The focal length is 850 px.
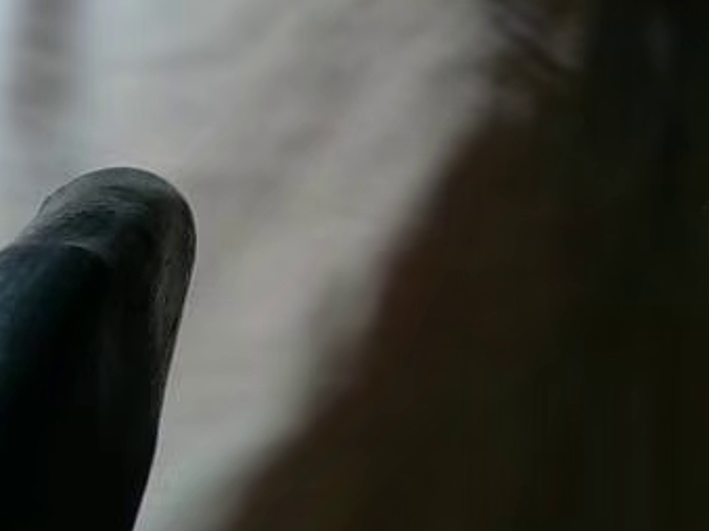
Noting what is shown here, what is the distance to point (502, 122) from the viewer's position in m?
0.160

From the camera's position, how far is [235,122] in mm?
171

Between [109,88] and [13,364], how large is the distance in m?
0.138

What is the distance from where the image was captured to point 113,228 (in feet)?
0.270

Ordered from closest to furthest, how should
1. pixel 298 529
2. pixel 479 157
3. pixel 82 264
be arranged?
pixel 82 264 → pixel 298 529 → pixel 479 157

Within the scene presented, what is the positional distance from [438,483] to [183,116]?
0.094 metres

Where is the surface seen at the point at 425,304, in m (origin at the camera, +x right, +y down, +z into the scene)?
(0.012, 0.006, 0.137)

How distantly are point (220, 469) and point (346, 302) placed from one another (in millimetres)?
32

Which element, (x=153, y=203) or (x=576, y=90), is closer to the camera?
(x=153, y=203)

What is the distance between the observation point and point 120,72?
0.194 m

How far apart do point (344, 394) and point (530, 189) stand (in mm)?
60

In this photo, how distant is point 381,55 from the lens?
0.567 feet

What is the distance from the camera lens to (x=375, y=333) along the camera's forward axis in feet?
0.427

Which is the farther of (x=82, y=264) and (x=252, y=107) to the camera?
(x=252, y=107)

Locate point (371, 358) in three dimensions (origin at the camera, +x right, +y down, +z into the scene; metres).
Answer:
(0.003, 0.014, 0.128)

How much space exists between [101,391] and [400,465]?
0.203 feet

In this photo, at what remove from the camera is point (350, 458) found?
0.120 meters

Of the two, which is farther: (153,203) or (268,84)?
(268,84)

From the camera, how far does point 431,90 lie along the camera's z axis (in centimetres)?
16.2

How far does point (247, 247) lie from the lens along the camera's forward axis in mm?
146

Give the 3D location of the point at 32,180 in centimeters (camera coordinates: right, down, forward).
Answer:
(-6.4, -1.7, 17.6)

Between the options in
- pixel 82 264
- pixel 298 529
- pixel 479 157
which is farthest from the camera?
pixel 479 157
